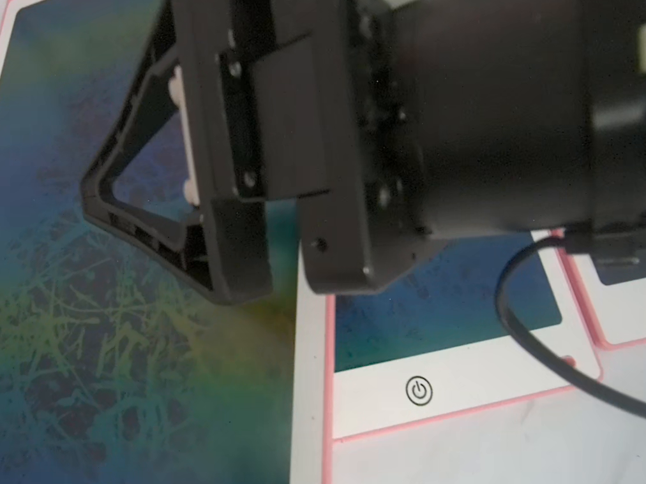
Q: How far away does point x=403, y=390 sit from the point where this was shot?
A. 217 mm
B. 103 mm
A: A
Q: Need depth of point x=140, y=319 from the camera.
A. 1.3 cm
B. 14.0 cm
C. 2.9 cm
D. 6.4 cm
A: B
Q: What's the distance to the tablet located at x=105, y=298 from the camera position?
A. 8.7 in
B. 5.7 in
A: B
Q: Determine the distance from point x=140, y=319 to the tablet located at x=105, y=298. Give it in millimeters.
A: 18 mm
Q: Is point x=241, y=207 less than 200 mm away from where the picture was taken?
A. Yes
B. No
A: A
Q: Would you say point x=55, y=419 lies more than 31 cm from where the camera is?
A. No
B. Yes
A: A
